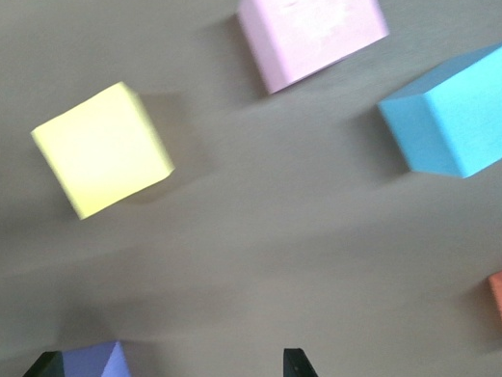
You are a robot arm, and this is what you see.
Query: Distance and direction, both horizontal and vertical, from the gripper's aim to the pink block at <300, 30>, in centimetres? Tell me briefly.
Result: Slide 6.9 centimetres to the right and 16.2 centimetres up.
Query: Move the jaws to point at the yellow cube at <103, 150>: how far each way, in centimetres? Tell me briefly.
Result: Shift it 4.6 centimetres to the left and 9.4 centimetres up.
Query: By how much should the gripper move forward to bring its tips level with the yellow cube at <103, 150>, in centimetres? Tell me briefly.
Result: I'd say 7.4 centimetres.
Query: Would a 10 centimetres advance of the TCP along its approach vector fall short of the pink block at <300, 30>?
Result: nope
